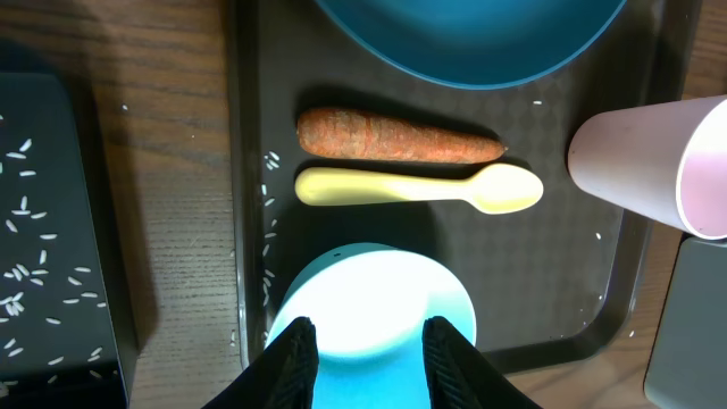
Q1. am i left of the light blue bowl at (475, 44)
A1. yes

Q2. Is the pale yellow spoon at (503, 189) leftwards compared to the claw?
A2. no

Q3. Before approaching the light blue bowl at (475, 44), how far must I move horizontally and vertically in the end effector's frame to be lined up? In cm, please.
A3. right by 6.2, up by 6.2

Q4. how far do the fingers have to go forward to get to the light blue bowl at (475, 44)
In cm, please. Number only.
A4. 15.7

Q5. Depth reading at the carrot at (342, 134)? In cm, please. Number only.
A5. 18.9

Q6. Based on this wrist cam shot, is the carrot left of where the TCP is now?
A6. yes

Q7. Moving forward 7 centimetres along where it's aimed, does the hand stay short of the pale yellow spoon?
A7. yes

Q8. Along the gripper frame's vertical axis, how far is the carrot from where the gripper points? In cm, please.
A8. up by 2.1

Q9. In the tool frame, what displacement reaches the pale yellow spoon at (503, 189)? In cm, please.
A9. right by 9.0, down by 2.4, forward by 15.0

